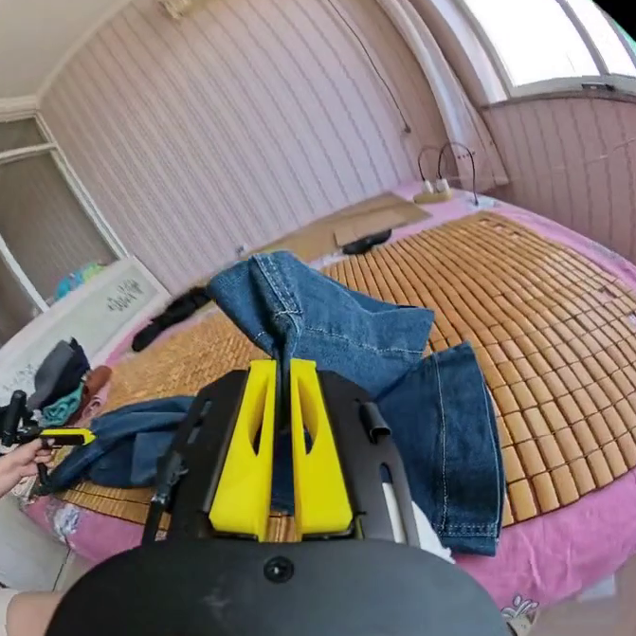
Operator: What's the z-distance of the spot at (173,274) from the camera (metres)? Just the number.
Robot: 2.13
Operator: How far is the spot at (255,146) from the spot at (242,226) (metres)? Just the number.
Robot: 0.60
Operator: The spot at (320,142) — depth (metres)? Just the number.
Robot: 1.64
Operator: Of the spot at (242,226) and the spot at (181,297), which sits deeper in the scene?
Robot: spot at (242,226)
Operator: What's the straight distance from the spot at (320,142) over to the spot at (173,274) (metres)? Just the number.
Robot: 1.61
Operator: For the log: distance between the spot at (181,297) and the spot at (354,135) (metres)? Just the number.
Robot: 1.55
